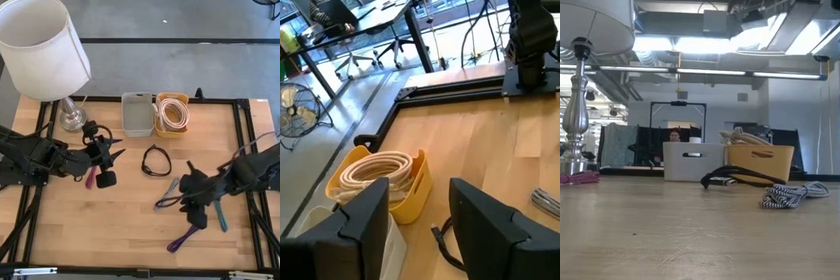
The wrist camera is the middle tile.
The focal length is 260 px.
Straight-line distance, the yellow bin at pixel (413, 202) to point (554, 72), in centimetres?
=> About 43.8 cm
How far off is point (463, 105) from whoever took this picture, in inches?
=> About 27.7 in
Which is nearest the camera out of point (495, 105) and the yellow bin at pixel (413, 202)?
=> The yellow bin at pixel (413, 202)
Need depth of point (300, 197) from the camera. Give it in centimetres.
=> About 199.4 cm
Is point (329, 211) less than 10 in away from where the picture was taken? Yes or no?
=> No
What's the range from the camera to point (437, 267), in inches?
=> About 16.4 in
